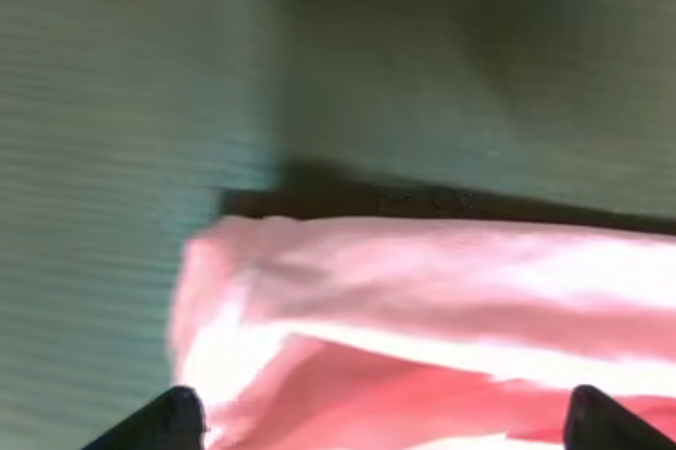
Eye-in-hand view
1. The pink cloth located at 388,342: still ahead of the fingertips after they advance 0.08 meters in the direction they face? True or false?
false
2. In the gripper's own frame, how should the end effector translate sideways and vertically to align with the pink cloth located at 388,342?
0.005 meters right, then 0.026 meters down
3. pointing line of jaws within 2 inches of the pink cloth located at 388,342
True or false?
true
